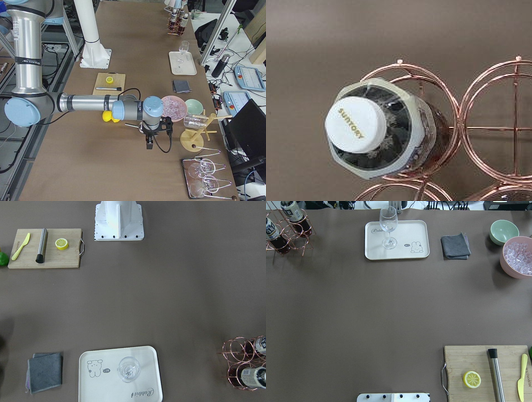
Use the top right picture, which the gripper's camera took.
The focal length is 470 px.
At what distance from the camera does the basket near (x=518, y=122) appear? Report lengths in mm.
About 461 mm from the camera.
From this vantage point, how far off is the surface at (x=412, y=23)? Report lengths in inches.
Approximately 19.1 in.
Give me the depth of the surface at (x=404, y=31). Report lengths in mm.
Estimated at 485 mm.
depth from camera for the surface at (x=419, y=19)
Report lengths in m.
0.484 m.
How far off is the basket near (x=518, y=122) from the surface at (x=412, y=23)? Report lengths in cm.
I get 14.4 cm.
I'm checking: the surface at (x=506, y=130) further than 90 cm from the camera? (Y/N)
N
